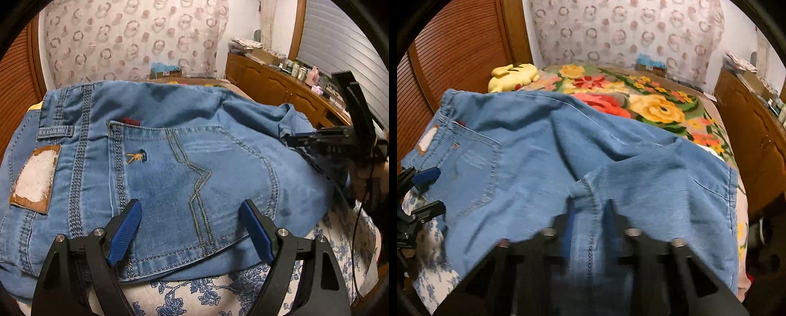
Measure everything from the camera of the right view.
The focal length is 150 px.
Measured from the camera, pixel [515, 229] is 13 cm away.
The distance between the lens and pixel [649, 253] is 6 cm.
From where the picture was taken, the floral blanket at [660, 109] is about 68 cm away.
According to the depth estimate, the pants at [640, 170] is 15 cm from the camera.
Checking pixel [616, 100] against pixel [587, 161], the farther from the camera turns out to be pixel [616, 100].
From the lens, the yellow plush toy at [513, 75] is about 74 cm away.
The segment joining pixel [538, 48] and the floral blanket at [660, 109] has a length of 179 cm.
